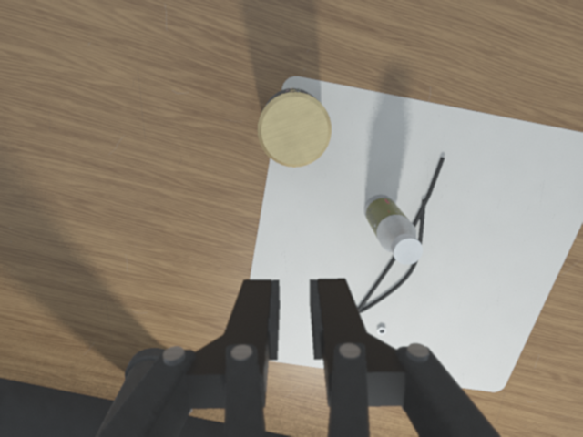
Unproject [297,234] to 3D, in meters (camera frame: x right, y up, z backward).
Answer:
(0.008, -0.022, -0.546)

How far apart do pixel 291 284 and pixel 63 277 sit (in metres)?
0.329

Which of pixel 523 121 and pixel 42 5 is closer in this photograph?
pixel 42 5

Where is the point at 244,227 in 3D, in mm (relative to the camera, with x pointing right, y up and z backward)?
(-65, -12, -541)

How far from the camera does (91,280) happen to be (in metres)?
0.567

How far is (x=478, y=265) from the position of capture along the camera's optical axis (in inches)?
22.32

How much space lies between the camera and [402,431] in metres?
0.679

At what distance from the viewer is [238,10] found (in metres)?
0.448

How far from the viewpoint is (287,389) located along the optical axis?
64.2cm

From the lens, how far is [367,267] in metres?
0.565

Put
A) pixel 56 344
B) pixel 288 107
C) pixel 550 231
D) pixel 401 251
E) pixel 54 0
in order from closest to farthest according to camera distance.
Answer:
1. pixel 288 107
2. pixel 401 251
3. pixel 54 0
4. pixel 550 231
5. pixel 56 344

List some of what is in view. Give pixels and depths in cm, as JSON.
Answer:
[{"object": "can", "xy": [294, 128], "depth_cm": 38.7}, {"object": "nut", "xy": [380, 328], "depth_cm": 59.4}, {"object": "bottle", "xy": [393, 228], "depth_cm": 43.1}]

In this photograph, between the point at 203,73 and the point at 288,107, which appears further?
the point at 203,73

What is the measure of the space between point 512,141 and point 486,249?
0.153 meters

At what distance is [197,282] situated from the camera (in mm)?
570

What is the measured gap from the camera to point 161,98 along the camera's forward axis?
1.577 feet

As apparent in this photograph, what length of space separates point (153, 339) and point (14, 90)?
384 millimetres

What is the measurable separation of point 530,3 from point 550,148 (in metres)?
0.178
